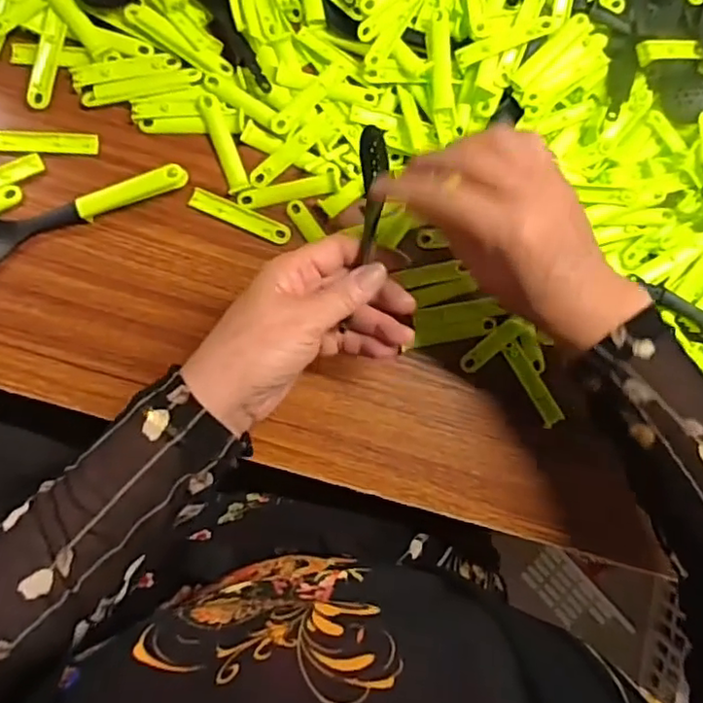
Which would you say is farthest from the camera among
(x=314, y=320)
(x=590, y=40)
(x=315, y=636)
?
(x=590, y=40)

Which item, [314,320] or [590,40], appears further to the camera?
[590,40]

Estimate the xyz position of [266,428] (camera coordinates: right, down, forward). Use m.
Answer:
(-0.058, 0.053, 0.448)

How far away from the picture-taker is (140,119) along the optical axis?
0.447 metres

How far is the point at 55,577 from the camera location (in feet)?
1.087

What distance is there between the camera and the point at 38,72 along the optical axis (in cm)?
44.2

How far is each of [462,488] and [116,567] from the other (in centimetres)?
23.4

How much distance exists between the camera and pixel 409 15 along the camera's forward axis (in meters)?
0.438

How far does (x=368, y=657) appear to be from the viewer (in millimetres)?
275

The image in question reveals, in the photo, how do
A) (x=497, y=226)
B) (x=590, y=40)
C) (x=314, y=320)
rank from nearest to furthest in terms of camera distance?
(x=497, y=226) → (x=314, y=320) → (x=590, y=40)

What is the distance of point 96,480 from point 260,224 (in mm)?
208

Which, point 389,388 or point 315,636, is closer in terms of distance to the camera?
point 315,636

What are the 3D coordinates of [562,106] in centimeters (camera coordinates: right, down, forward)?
(16.7, -19.3, 45.3)

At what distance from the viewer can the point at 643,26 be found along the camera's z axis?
429mm

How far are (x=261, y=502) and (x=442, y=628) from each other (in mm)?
248

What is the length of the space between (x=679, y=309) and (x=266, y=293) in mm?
317

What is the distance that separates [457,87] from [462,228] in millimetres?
180

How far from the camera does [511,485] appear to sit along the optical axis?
46.1cm

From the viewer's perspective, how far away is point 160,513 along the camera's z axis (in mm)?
359

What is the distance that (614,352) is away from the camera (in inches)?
13.71

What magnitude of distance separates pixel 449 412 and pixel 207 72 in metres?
0.311

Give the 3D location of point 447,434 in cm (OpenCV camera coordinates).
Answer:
(7.3, 6.1, 46.0)

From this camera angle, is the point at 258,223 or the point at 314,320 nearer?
the point at 314,320
